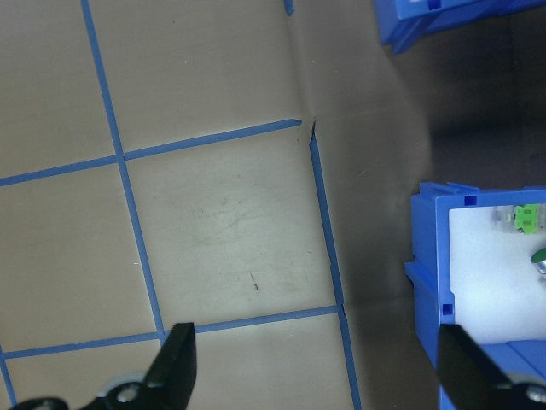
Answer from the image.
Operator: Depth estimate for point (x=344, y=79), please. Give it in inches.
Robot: I'd estimate 18.0 inches.
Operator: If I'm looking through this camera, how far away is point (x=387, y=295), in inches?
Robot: Its depth is about 19.2 inches.
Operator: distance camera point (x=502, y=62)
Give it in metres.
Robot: It's roughly 0.439 metres from the lens.
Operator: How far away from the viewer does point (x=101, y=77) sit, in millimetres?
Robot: I'd say 483 millimetres.
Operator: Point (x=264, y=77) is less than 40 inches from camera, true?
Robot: Yes.
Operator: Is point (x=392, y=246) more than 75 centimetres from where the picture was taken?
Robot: No.
